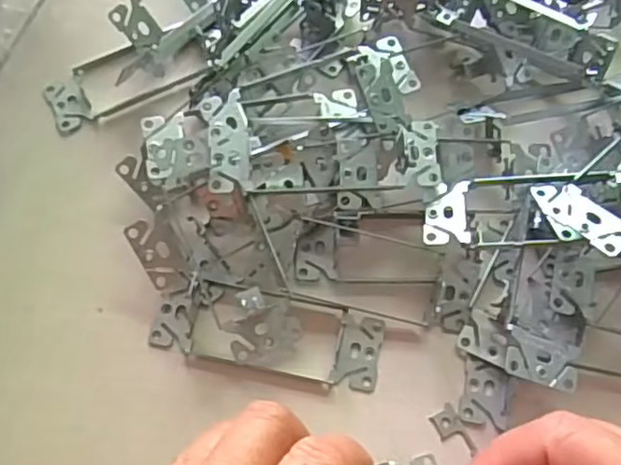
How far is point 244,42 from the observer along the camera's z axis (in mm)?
327

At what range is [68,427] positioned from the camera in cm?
29.6

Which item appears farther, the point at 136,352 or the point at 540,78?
the point at 540,78

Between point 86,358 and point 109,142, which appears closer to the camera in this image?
point 86,358

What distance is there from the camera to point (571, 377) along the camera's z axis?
0.273 meters

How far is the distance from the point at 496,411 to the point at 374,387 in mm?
54

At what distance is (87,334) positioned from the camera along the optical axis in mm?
312

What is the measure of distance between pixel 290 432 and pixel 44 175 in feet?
0.652

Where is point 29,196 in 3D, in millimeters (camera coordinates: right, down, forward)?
(-146, -19, 342)

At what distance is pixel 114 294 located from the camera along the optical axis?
12.47 inches

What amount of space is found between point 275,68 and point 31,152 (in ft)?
0.449

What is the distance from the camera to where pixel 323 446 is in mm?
229

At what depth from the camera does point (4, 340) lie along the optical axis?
0.316 meters

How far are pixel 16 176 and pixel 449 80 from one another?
237 mm

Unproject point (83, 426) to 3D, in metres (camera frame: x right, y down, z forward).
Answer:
(-0.102, 0.087, 0.296)

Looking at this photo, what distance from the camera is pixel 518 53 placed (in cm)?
34.3

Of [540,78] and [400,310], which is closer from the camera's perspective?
[400,310]

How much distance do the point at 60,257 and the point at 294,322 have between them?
124mm

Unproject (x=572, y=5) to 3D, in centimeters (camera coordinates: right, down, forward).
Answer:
(14.5, -12.6, 35.9)

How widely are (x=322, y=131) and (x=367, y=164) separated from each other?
2.6cm

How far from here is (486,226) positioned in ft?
1.062
